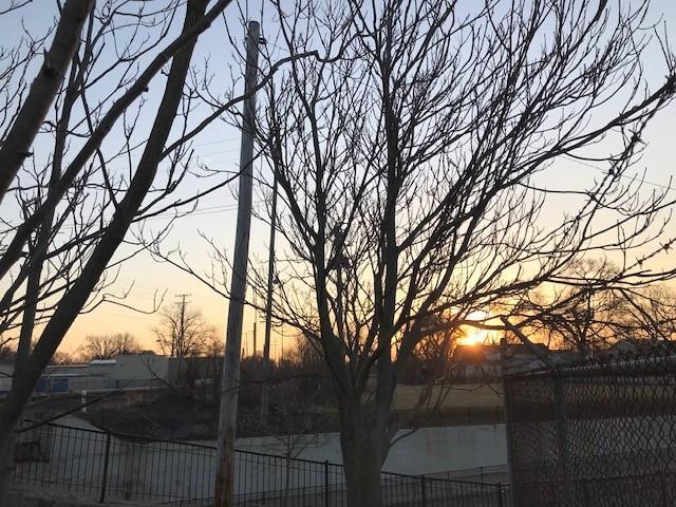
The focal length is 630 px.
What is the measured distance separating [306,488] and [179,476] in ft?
11.4

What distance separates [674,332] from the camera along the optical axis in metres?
3.69

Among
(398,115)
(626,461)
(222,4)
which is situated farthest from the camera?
(398,115)

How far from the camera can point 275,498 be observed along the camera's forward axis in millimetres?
15711

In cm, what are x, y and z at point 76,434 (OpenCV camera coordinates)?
(-673, 466, 1611)

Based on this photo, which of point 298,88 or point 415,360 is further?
point 415,360

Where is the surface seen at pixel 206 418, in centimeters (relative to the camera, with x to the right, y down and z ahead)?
(-493, 620, 2347)

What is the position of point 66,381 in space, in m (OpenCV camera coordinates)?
(-12.94, 6.11, 29.80)

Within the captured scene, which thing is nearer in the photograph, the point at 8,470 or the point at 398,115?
the point at 8,470

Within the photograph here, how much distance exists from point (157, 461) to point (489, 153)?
51.4 ft

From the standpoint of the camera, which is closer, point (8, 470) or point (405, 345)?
point (8, 470)

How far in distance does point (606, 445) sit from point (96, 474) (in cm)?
1474

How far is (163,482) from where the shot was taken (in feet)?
55.0

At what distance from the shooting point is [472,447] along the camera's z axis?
2417 cm

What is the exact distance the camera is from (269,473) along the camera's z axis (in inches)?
687

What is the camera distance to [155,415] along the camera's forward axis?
23.8 metres

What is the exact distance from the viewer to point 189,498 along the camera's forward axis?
49.1ft

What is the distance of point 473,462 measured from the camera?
24.0 m

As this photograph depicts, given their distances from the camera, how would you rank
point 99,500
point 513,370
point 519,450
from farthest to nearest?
1. point 99,500
2. point 513,370
3. point 519,450

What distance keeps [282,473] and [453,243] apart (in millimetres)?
15544

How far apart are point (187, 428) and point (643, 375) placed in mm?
21938

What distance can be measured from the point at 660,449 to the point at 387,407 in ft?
5.70

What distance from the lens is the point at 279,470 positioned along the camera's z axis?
59.7 ft
